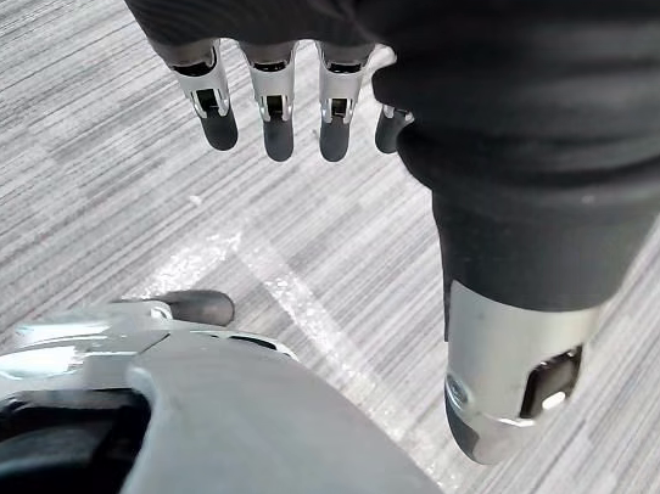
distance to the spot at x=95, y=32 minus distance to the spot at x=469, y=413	441 mm
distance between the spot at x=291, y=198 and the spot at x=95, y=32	376 mm
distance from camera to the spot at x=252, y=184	582 mm
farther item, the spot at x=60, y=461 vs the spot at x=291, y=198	the spot at x=291, y=198
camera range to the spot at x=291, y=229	597 mm
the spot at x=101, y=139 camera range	520 mm
